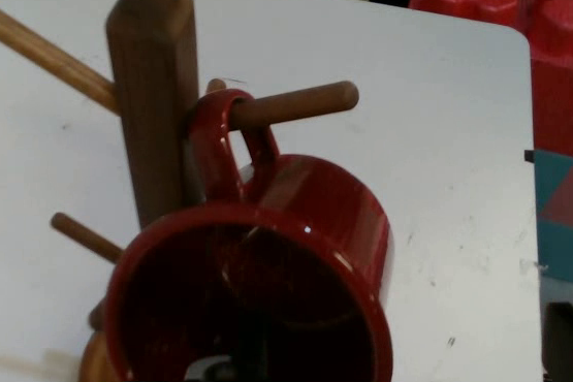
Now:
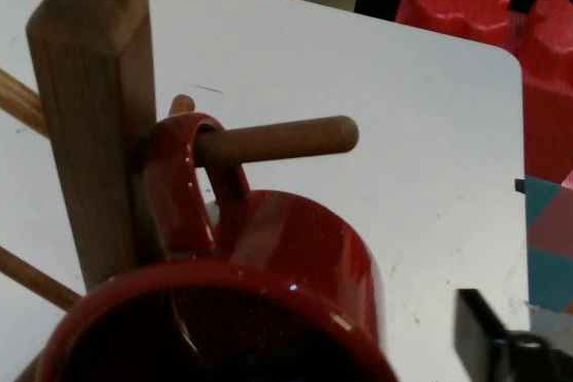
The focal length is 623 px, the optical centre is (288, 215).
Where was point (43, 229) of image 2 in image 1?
[91, 212]
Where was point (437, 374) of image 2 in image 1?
[453, 329]
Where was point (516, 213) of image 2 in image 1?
[525, 180]
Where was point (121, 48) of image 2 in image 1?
[175, 37]
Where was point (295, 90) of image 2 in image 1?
[314, 76]
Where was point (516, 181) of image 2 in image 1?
[525, 151]
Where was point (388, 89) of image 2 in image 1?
[401, 71]
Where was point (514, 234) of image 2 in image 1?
[524, 202]
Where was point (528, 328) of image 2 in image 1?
[537, 286]
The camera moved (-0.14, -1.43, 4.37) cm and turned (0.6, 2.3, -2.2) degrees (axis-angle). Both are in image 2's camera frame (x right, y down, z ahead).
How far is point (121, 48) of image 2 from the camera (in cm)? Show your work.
In image 1: (175, 37)
Lens distortion: small
Without the rotation = (175, 37) rotated by (-0.6, -2.3, 2.2) degrees = (156, 38)
Parallax in x = 156 − 121 = 35 px
Pixels from centre = 156 − 288 = -132 px
Depth = (focal length × move right − pixels from centre × move ahead) ÷ parallax = (623 × (-0.14) − (-132) × 4.37) ÷ 35 = (-87.22 − (-576.84)) ÷ 35 = 489.62 ÷ 35 = 14.0 cm
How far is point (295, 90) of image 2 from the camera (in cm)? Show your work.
In image 1: (314, 76)
Lens distortion: small
Without the rotation = (314, 76) rotated by (-0.6, -2.3, 2.2) degrees = (294, 84)
Parallax in y = 84 − 90 = -6 px, too small to triangulate
Depth by eye ≈ 60.4 cm
